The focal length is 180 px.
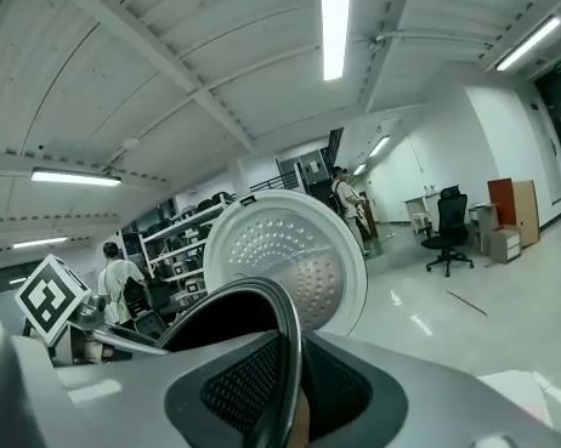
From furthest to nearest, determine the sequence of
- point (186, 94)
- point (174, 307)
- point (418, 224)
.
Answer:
1. point (418, 224)
2. point (174, 307)
3. point (186, 94)

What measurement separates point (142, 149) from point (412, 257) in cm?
455.9

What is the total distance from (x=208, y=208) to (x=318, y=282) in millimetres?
3004

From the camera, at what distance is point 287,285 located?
0.266 metres

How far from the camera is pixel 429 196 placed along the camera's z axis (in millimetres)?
2923

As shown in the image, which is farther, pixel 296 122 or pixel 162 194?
pixel 162 194

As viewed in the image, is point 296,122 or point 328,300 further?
point 296,122

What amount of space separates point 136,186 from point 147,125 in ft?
4.406

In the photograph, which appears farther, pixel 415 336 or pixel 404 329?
pixel 404 329

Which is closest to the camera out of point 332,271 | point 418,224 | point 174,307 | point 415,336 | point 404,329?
point 332,271

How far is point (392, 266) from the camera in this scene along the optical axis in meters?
2.692

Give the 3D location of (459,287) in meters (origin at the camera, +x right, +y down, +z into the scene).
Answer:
(1.940, 0.644, 1.403)

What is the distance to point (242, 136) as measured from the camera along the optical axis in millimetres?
2639

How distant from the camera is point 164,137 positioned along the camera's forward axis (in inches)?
88.29

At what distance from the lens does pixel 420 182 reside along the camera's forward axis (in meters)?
3.476

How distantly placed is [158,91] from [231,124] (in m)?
0.983

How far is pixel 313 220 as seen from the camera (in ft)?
0.800

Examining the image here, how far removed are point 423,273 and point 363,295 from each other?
2662mm

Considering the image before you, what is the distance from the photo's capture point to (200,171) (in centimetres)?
333.4

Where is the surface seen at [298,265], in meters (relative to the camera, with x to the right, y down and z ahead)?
(0.025, 0.059, 0.259)

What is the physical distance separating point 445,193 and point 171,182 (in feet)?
15.871

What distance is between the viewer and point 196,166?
334.5 centimetres

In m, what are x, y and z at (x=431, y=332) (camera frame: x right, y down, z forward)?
(1.245, 0.871, 1.076)
